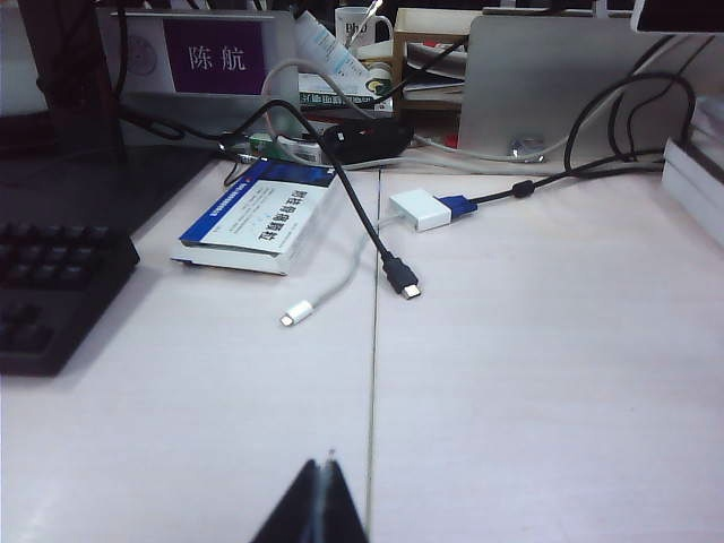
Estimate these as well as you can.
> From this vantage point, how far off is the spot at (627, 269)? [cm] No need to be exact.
45 centimetres
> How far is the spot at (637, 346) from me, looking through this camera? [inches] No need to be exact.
14 inches
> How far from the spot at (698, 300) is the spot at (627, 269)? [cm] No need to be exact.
6 centimetres
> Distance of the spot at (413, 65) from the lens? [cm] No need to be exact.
66 centimetres
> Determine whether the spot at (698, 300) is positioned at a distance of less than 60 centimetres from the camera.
yep
